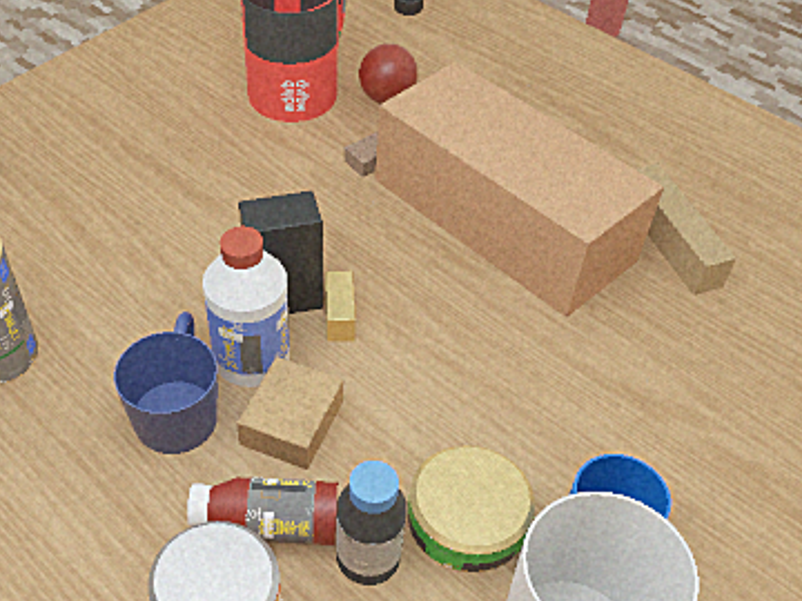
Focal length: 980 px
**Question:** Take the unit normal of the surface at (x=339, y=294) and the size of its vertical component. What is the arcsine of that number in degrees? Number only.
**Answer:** 89

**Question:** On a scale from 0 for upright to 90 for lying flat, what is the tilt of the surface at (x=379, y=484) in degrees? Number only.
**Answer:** 90

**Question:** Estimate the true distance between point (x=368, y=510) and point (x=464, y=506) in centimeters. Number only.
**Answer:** 9.3

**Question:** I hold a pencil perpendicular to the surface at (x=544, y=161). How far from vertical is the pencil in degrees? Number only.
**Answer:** 0

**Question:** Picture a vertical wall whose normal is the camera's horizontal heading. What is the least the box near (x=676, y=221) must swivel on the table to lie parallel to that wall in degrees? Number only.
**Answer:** 69

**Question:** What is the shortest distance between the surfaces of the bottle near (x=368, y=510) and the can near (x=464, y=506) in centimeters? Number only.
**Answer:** 1.1

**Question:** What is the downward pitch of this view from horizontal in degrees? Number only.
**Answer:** 48

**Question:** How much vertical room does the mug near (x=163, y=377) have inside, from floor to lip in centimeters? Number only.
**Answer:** 5.5

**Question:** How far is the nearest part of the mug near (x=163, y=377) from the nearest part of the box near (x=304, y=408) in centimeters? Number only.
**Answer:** 2.1

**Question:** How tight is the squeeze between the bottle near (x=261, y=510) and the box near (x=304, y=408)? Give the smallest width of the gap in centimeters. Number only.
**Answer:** 2.5

